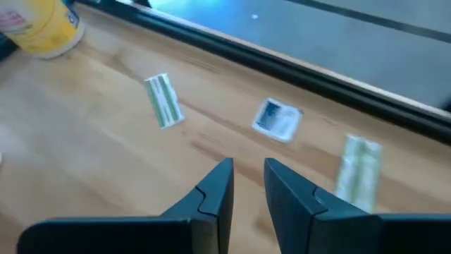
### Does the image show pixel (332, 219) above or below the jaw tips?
below

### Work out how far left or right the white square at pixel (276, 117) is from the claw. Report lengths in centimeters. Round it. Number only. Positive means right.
+5

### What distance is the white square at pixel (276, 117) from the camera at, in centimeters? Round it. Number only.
30

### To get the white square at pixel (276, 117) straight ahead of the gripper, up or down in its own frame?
down

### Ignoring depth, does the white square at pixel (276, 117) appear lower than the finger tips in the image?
no

